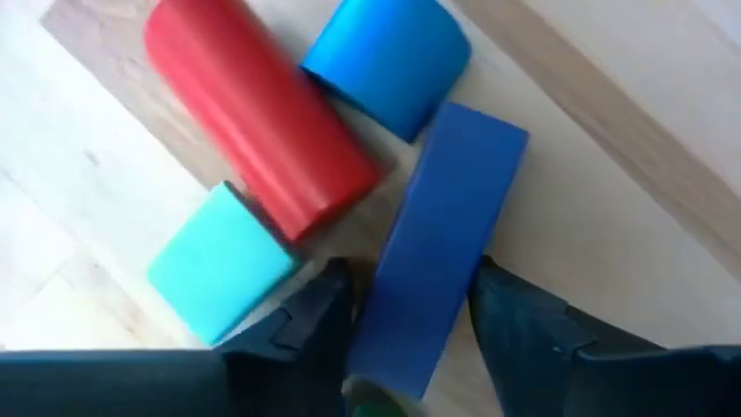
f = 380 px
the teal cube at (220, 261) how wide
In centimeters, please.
About 3.5 cm
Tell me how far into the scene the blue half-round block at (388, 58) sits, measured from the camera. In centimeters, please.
About 8.9 cm
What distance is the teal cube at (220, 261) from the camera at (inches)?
About 3.8 in
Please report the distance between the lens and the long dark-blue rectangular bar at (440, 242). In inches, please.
About 3.7 in
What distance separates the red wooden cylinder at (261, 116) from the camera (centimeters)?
About 8.6 cm
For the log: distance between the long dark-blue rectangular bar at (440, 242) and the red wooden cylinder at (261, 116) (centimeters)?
About 5.2 cm
